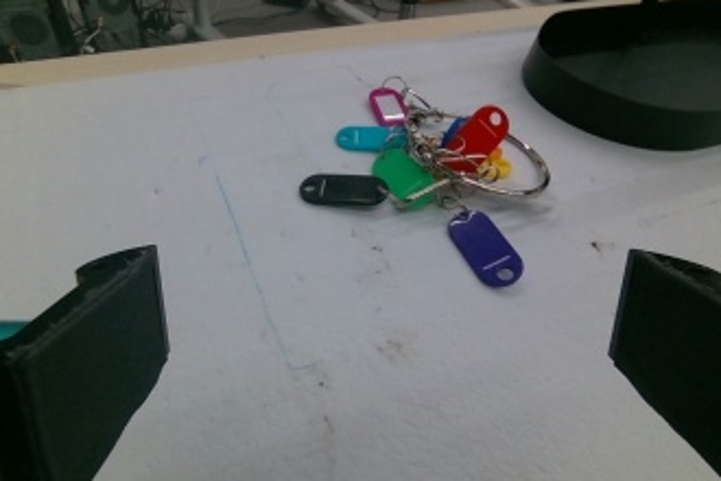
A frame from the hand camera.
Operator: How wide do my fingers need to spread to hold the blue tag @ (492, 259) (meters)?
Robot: Approx. 0.021 meters
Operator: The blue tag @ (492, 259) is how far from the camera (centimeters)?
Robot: Approx. 22.7 centimeters
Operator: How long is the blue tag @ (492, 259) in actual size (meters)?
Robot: Approx. 0.045 meters
